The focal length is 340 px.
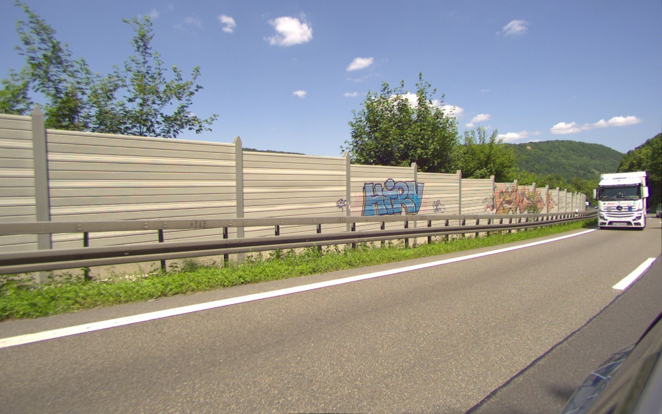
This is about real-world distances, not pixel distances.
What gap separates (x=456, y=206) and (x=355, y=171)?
24.1 feet

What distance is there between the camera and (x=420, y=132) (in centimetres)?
1866

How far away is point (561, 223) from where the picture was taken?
24868mm

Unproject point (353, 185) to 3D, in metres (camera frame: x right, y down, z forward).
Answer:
(0.92, -0.58, 11.79)

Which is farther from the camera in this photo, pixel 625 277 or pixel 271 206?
pixel 271 206

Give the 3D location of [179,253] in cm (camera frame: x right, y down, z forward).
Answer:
(-280, 92, 652)

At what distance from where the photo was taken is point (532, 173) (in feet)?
119

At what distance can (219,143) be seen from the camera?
866 centimetres

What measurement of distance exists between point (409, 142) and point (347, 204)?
747 cm

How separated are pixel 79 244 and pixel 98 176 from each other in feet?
4.46

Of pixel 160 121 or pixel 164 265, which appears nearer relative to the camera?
pixel 164 265

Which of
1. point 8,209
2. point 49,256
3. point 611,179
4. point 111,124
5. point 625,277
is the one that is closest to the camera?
point 49,256

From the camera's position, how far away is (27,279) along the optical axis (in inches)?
249

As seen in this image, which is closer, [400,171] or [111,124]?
[111,124]

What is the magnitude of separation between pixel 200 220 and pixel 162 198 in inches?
59.6

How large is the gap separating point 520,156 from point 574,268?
16836mm

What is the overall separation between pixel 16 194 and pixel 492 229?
16581 millimetres

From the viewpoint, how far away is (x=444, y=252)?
37.6ft

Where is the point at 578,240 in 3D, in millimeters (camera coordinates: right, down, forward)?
(11527, 1639, 15637)

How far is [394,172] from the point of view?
13.3 m

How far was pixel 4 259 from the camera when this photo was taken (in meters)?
4.98

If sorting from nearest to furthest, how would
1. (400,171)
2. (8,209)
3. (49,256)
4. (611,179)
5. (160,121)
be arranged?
(49,256) < (8,209) < (160,121) < (400,171) < (611,179)

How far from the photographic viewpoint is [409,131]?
17.1 meters
